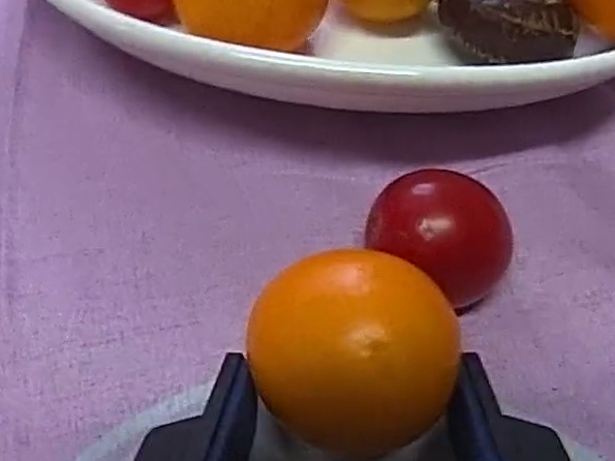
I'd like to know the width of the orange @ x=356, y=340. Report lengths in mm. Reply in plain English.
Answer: The orange @ x=356, y=340 measures 38 mm across.
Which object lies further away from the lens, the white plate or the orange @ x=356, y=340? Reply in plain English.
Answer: Of the pair the white plate and the orange @ x=356, y=340, the one farther out is the white plate.
